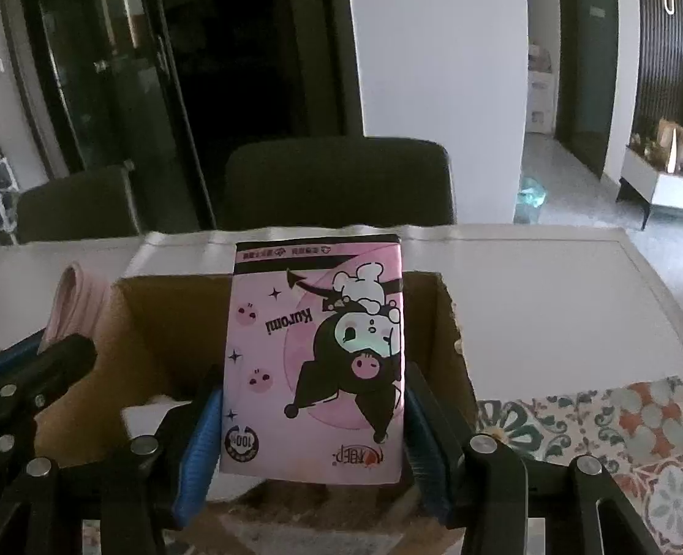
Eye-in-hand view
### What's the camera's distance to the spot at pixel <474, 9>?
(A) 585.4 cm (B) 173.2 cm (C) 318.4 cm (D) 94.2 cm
D

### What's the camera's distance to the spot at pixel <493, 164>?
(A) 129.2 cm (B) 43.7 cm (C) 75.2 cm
A

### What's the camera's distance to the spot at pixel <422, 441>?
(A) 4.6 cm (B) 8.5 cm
B

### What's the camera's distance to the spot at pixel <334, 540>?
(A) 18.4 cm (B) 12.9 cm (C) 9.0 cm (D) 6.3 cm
B

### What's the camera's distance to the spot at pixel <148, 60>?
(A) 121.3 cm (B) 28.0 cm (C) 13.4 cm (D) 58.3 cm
A

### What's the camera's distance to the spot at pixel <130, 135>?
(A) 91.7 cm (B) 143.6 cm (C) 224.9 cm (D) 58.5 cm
B

